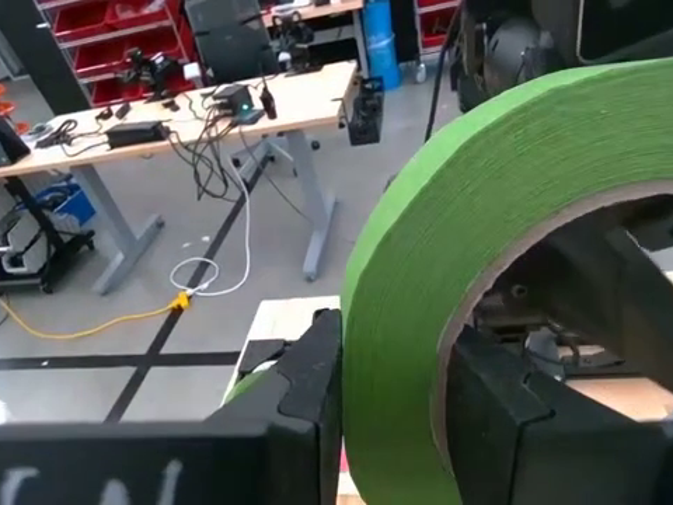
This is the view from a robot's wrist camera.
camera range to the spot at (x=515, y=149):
75 millimeters.
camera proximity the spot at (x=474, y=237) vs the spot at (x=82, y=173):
The spot at (x=474, y=237).
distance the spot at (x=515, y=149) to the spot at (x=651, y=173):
24 millimeters.
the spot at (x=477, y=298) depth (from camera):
83 millimeters.
